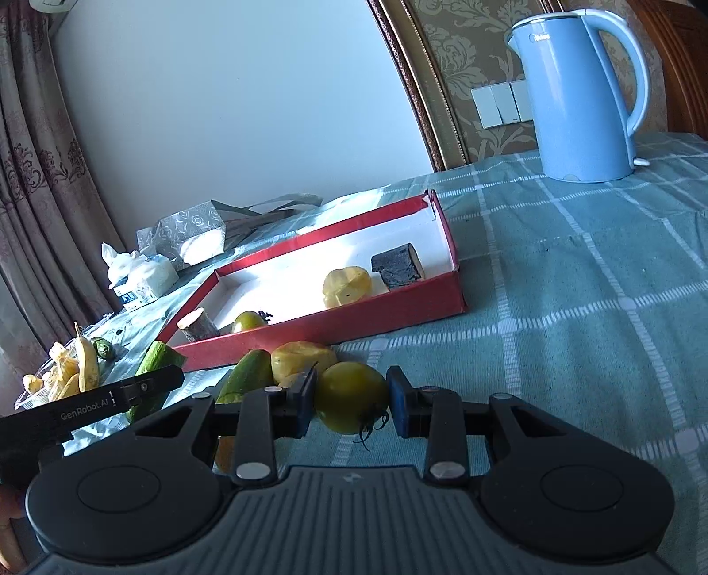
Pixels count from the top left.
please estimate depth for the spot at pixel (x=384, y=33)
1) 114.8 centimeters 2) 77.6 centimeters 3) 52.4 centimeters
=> 3
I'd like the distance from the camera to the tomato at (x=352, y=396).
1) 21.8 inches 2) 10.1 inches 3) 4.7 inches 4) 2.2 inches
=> 3
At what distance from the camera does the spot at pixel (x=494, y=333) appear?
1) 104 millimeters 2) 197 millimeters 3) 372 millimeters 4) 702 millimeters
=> 2
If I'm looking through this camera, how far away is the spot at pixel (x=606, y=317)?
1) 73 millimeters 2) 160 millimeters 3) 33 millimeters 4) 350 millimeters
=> 2
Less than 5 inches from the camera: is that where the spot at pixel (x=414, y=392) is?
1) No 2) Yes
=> 2
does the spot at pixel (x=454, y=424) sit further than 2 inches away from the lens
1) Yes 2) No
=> 1
